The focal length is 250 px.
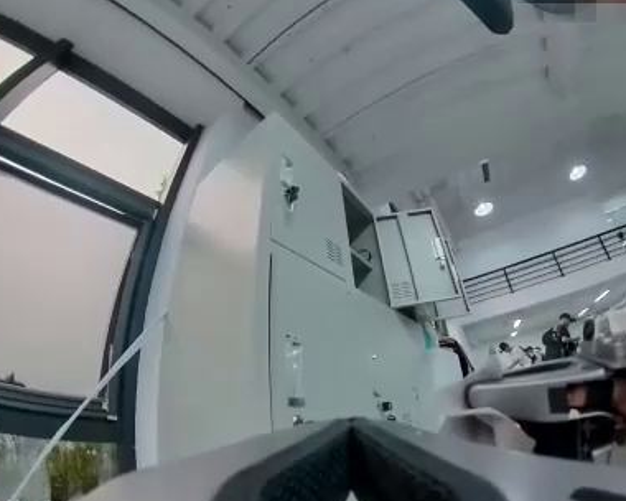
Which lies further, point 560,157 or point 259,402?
point 560,157

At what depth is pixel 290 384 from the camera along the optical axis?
0.345 metres

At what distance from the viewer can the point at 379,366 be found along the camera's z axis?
57.6cm

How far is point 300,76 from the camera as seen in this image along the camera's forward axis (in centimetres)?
155.4

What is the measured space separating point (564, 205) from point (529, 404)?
26.242ft

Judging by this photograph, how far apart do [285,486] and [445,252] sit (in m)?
0.977

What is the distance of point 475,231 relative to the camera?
5.885 metres

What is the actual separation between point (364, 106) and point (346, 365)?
1831 millimetres

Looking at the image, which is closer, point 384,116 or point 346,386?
point 346,386

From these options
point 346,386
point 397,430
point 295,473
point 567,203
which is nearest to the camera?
point 295,473

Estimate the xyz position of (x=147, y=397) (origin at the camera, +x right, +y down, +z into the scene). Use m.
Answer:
(-0.492, 0.394, 0.574)

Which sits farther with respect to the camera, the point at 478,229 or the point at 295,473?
the point at 478,229

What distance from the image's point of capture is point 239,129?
4.634 feet

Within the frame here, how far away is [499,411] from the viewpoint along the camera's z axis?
12.4 centimetres

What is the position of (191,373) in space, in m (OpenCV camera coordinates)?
(-0.244, 0.229, 0.428)

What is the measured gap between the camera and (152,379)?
577 mm

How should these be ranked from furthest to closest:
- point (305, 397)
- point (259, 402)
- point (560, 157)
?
point (560, 157), point (305, 397), point (259, 402)

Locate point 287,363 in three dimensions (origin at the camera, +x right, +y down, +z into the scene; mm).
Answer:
(-43, 175, 362)

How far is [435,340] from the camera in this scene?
111.8cm

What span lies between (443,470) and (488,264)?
7.161 m

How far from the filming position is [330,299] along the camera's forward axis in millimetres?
534

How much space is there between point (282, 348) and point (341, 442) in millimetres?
304

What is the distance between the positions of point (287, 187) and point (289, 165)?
0.268ft
